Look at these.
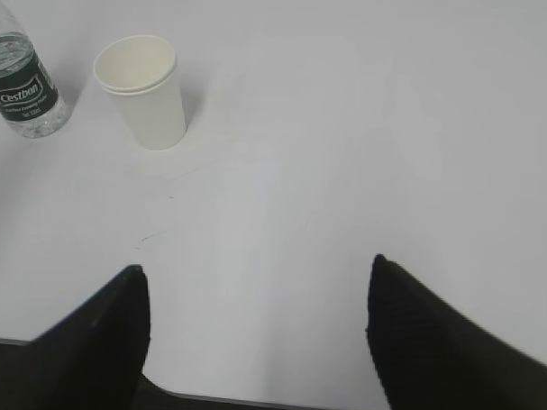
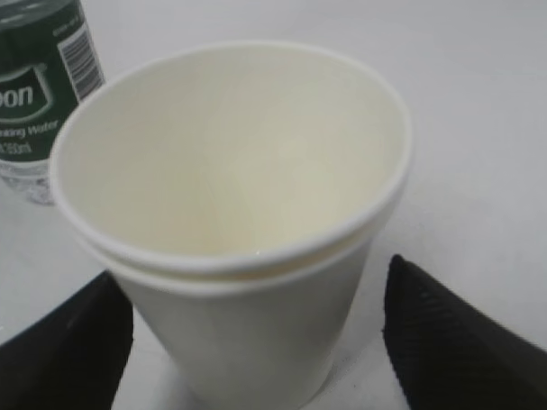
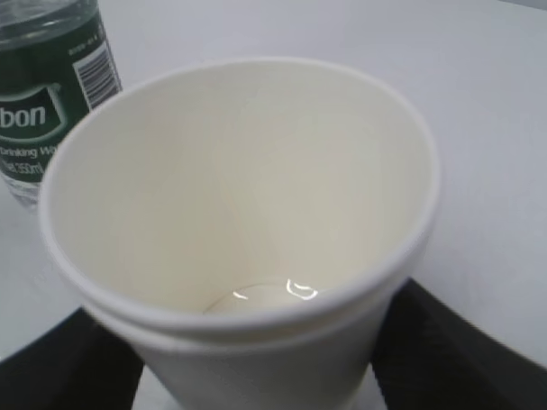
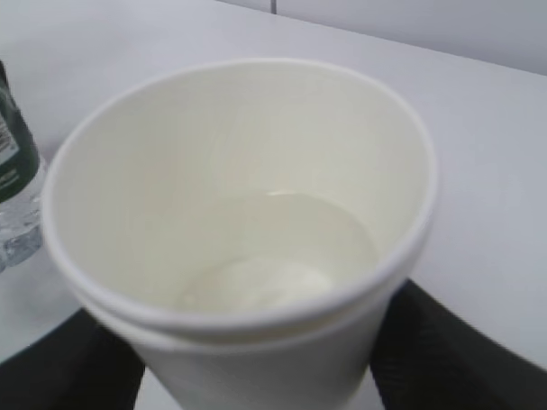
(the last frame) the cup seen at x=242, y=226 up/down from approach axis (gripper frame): up 0.012 m
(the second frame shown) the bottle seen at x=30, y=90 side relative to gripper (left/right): left
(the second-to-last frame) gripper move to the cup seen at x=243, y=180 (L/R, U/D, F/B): left 0.004 m, up 0.028 m, forward 0.013 m
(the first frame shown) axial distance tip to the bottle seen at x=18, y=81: 0.320 m
